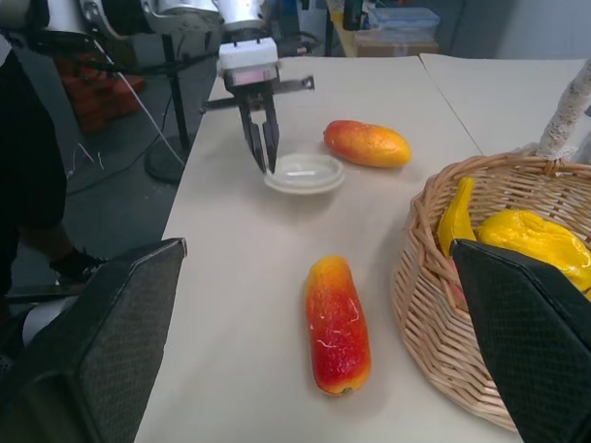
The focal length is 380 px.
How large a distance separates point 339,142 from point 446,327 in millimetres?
271

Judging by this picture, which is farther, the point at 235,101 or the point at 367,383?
the point at 235,101

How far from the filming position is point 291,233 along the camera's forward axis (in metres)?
0.392

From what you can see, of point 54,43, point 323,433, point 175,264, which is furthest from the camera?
point 54,43

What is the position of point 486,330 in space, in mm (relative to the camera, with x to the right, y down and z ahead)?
(42, 24, 85)

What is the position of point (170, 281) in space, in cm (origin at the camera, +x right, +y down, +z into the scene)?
(-2.9, 1.4, 9.0)

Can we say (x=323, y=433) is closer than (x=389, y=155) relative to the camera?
Yes

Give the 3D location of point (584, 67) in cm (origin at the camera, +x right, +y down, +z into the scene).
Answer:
(21.2, -11.3, 27.9)

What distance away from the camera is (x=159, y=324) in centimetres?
8.3

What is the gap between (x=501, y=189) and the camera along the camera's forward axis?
1.147ft

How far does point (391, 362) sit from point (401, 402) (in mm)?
30

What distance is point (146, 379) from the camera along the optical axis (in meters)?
0.075

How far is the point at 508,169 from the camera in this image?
0.340m

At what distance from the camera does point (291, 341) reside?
304mm

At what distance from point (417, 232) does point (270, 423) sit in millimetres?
165

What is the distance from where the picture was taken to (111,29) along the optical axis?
13.85 inches

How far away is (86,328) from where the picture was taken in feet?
0.195

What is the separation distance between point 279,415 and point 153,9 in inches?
13.89

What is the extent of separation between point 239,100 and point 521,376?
0.357m

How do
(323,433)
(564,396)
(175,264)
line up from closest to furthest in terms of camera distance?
1. (564,396)
2. (175,264)
3. (323,433)

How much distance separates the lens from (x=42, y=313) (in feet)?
1.258

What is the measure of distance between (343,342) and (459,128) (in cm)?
41.6

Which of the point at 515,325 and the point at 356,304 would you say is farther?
the point at 356,304
